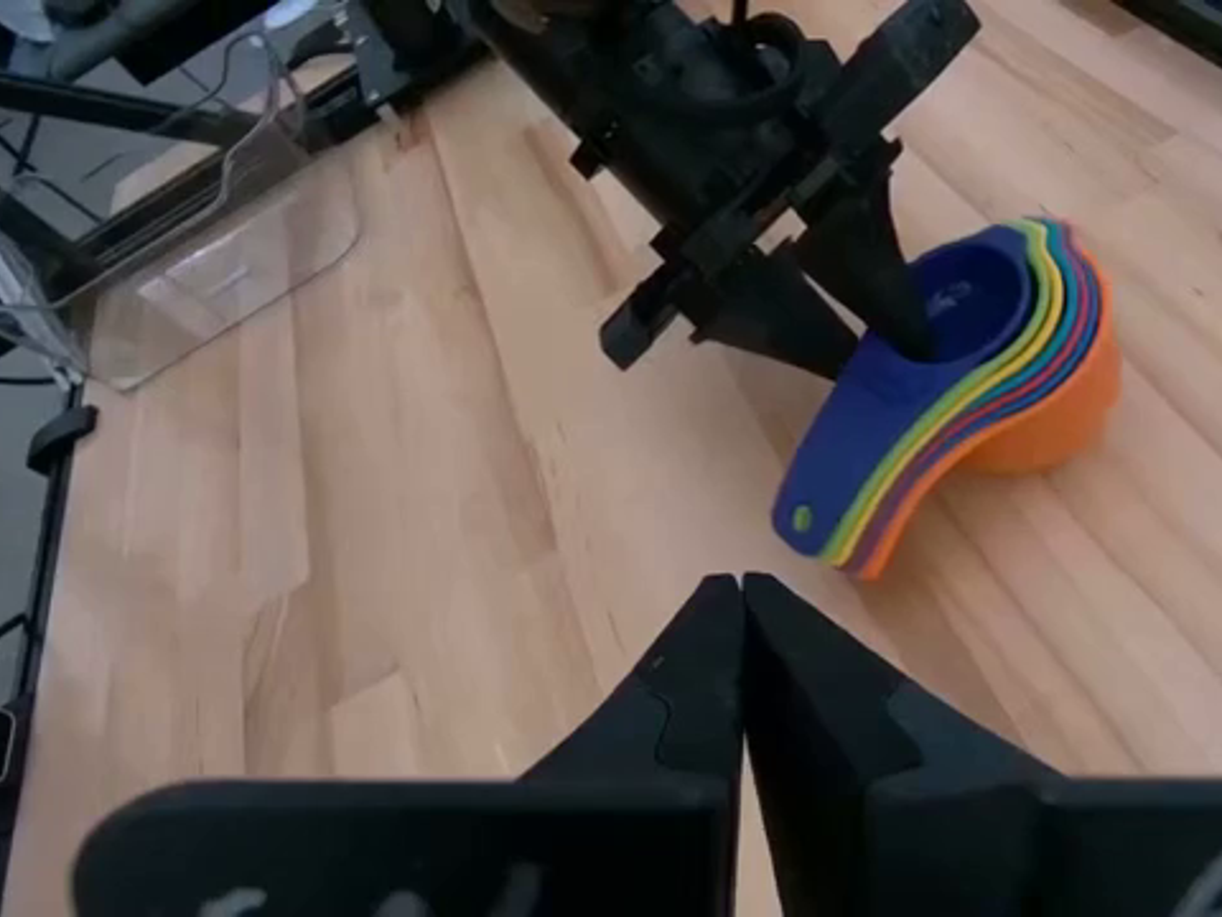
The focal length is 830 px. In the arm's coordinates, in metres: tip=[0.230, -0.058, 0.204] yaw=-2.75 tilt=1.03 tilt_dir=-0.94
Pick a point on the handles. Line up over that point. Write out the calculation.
Handles: at (841, 520)
Going straight down, the gripper lands at: (939, 875)
Gap right in the picture ≈ -0.008 m
Gap up in the picture ≈ 0.105 m
Picture right, in the arm's axes = (cos(yaw), sin(yaw)) = (cos(-2.75), sin(-2.75)) = (-0.924, -0.382)
Picture up, in the arm's axes = (-sin(yaw), cos(yaw)) = (0.382, -0.924)
Move = gap right × picture right + gap up × picture up = -0.008 × (-0.924, -0.382) + 0.105 × (0.382, -0.924) = (0.048, -0.094) m
Target = tip + move = (0.230, -0.058) + (0.048, -0.094) = (0.278, -0.152) m
Distance to move = √(0.048² + (-0.094)²) = 0.106 m
Lined up to begin with (within 0.02 m)? 0.106 ≥ 0.02, so no
